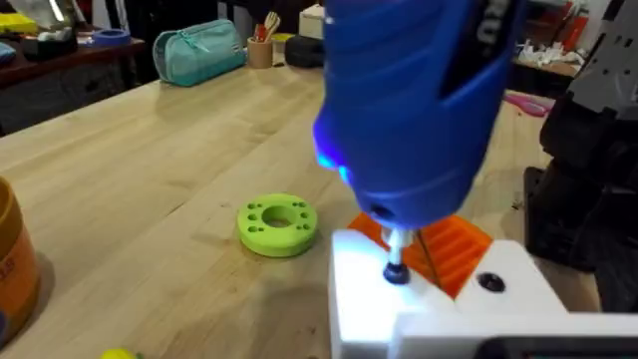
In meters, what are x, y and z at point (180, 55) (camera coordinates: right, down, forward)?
(-0.271, -0.256, 0.728)

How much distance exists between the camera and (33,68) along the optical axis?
1.319 m

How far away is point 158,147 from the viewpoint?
1.756 feet

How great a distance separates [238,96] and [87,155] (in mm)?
296

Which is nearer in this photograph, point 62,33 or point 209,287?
point 209,287

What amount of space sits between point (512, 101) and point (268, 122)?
553 mm

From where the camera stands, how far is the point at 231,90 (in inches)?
28.82

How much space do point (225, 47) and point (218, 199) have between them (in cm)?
49.5

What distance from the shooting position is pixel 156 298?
325 mm

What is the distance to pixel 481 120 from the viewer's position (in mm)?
105

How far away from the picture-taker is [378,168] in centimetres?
11.3

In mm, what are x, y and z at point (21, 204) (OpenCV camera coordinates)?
(-335, 25, 412)

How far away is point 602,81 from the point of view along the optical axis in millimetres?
341

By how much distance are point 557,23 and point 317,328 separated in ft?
6.878

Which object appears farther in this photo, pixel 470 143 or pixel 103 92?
pixel 103 92

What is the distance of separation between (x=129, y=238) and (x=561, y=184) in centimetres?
48.3

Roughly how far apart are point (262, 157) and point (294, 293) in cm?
24.7

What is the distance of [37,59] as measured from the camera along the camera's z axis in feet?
4.469

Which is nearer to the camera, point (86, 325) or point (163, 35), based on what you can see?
point (86, 325)

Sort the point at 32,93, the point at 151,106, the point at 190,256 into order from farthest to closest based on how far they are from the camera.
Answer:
the point at 32,93, the point at 151,106, the point at 190,256

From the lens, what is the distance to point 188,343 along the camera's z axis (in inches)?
11.57

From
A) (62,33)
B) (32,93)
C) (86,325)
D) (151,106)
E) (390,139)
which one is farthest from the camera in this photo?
(32,93)

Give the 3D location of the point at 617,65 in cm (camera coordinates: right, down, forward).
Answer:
(27.2, -10.6, 32.8)
